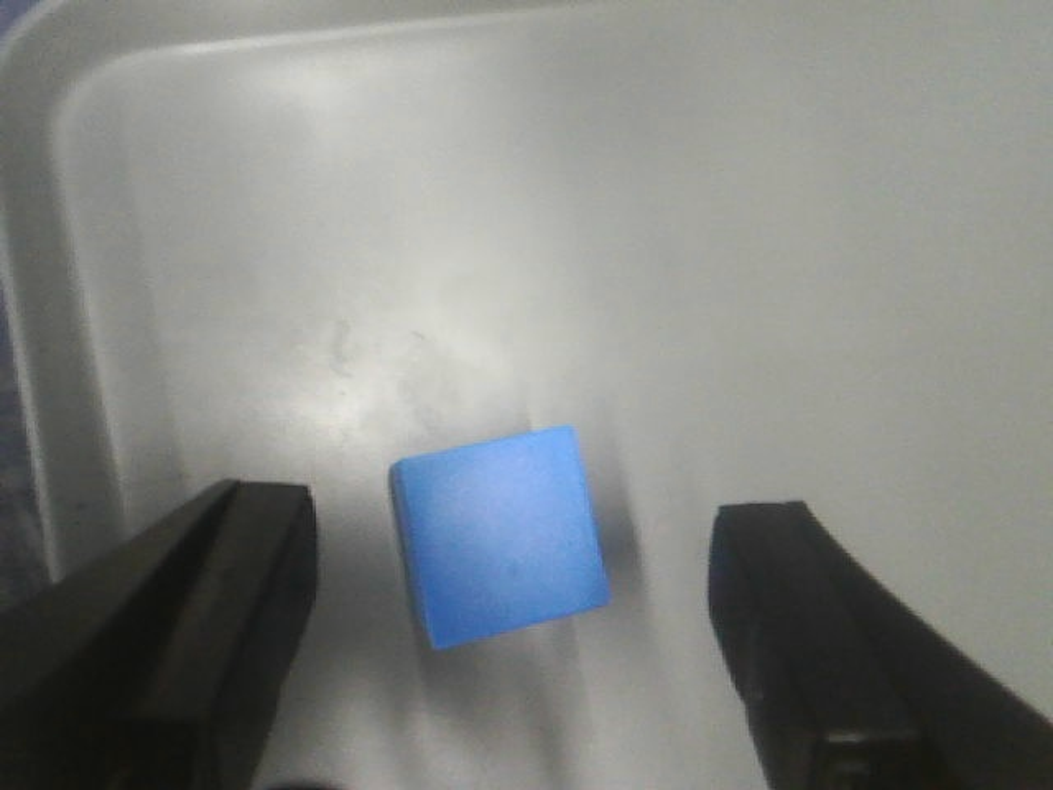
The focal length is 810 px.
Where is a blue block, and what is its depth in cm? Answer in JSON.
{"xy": [496, 514], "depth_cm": 15.5}
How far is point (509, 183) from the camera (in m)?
0.205
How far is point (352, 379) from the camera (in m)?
0.193
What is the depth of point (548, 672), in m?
0.185
